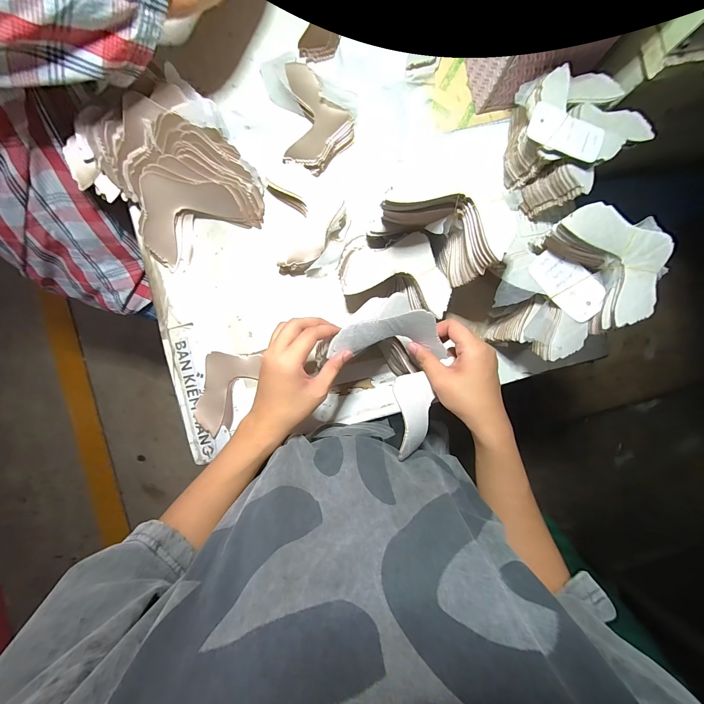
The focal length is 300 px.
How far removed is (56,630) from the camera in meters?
0.233

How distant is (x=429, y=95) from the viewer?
1.657 feet

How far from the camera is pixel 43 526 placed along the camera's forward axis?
142.8cm

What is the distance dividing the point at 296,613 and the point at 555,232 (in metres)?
0.437

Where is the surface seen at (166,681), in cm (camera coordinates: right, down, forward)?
(-10.7, 18.9, 17.1)

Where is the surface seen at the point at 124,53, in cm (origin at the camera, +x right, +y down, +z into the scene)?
(-25.1, -33.0, 33.0)

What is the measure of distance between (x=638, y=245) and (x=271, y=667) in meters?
0.501

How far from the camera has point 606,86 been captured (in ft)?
1.401

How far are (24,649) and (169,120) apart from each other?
56.5 centimetres

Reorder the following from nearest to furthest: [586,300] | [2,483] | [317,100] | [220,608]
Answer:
1. [220,608]
2. [586,300]
3. [317,100]
4. [2,483]

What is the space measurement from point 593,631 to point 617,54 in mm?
721

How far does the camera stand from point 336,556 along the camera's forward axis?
0.776 ft

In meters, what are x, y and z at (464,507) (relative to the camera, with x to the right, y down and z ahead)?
(0.126, 0.174, 0.335)

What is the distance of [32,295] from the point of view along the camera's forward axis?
4.348 ft

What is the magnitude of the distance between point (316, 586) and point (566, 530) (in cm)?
177.2

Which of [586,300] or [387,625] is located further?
[586,300]

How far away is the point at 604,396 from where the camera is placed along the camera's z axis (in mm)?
1404

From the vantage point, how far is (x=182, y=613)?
8.26 inches

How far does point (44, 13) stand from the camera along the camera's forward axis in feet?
0.900

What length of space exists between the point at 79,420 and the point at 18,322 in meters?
0.529

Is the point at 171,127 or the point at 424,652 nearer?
the point at 424,652

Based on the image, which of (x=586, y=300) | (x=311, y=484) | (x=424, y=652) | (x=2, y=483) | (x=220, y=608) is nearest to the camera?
(x=424, y=652)

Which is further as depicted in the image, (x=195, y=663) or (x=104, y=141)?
(x=104, y=141)
